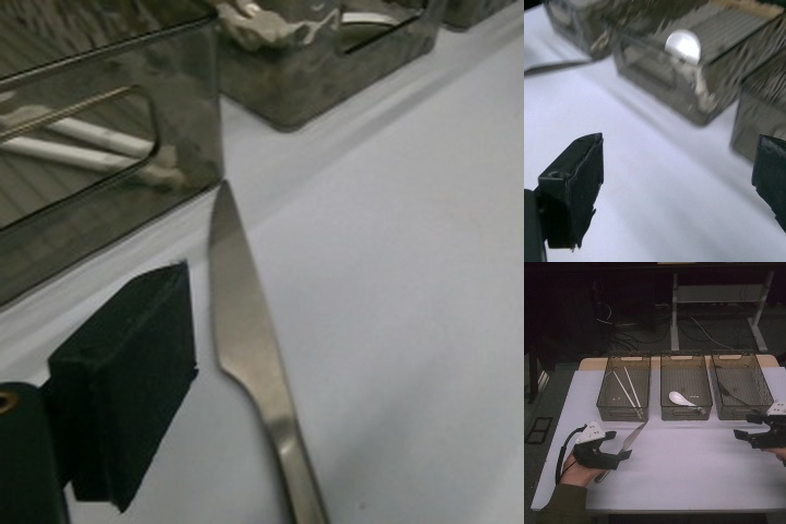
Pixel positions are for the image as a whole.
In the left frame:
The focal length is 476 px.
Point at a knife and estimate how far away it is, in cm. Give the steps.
Position in the image: (249, 326)
Opposite edges: (221, 367), (278, 352)
Apparent size = sqrt((278 - 221)**2 + (367 - 352)**2) = 59 px
True size ~ 2.0 cm
Distance = focal length * true size / apparent size = 476 * 2.0 / 59 = 16.1 cm
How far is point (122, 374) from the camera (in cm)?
6.9
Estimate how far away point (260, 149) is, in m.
0.246
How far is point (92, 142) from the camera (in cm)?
22.8
